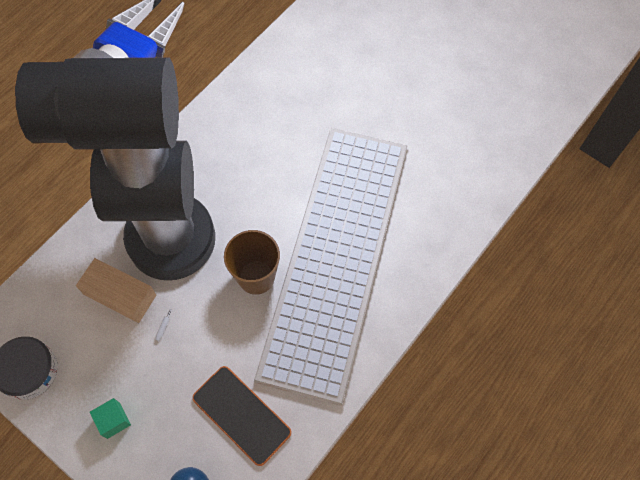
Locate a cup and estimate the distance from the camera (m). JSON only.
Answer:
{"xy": [252, 260], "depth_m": 1.118}

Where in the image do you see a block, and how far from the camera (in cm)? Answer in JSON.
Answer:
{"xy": [116, 290], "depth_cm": 106.2}

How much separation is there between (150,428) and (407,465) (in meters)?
0.916

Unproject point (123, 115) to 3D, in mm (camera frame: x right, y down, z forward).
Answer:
(-214, -136, 797)

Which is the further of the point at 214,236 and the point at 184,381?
the point at 214,236

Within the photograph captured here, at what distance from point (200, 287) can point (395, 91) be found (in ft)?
1.542

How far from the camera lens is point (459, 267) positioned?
1.124 m

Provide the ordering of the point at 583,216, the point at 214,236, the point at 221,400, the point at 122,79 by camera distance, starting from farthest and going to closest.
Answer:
1. the point at 583,216
2. the point at 214,236
3. the point at 221,400
4. the point at 122,79

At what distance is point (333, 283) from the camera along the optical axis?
3.590 ft

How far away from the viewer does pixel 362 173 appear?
116.7 centimetres

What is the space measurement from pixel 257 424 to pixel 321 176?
396 mm

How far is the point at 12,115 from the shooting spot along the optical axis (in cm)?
214.9

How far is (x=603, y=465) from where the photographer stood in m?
1.776

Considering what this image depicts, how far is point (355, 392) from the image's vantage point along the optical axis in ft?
3.439

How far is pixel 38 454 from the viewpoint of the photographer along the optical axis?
1777 mm

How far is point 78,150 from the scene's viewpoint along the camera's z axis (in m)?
2.105

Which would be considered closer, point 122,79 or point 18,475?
point 122,79

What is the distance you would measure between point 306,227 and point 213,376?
0.265 m

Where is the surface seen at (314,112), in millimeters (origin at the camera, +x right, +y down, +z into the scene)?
(-9, -214, 1230)
